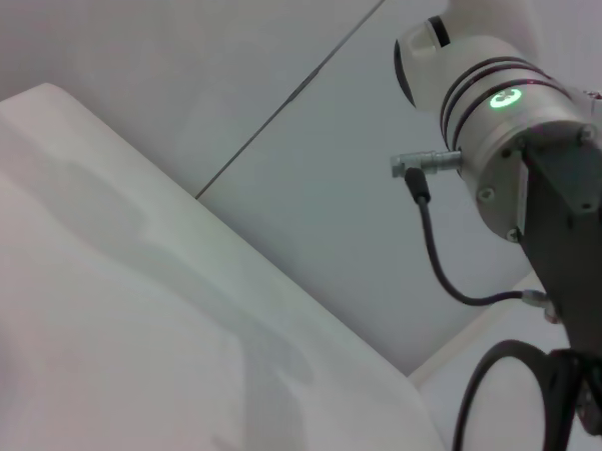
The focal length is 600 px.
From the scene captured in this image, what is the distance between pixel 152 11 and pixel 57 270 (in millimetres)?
318

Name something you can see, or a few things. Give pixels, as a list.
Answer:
- glasses (505, 401)

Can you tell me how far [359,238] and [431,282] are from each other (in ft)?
0.363

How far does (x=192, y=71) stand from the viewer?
0.631 metres

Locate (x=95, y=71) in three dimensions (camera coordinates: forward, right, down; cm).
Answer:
(62.6, -20.8, -15.7)

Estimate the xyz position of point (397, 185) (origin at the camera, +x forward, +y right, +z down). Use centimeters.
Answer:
(69.4, 11.0, -4.6)

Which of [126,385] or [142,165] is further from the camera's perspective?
[142,165]

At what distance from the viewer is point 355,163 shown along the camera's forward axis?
26.85 inches

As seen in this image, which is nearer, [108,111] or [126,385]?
[126,385]

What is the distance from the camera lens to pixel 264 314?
60.1 cm

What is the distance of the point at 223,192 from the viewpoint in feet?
2.248

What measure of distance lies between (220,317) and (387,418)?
22.6cm

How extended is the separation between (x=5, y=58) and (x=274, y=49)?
269mm

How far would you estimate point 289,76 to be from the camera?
640 millimetres

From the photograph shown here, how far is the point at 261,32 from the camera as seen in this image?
62.1 centimetres

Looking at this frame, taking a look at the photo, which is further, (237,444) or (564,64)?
(564,64)

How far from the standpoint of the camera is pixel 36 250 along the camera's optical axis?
1.306 feet

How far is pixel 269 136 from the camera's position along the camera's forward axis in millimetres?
664
